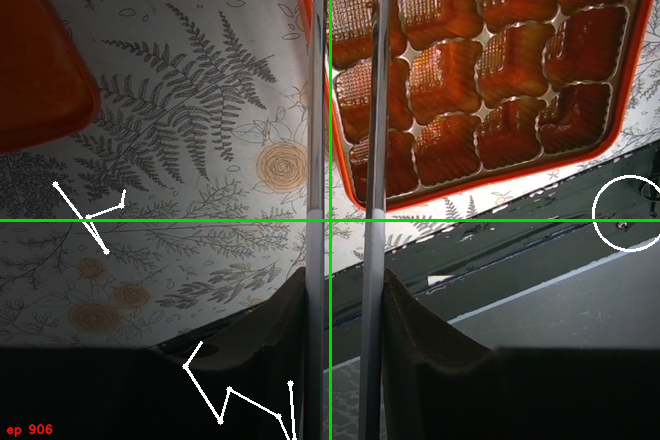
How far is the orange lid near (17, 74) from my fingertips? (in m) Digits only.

0.229

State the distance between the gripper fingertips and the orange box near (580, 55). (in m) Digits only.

0.205

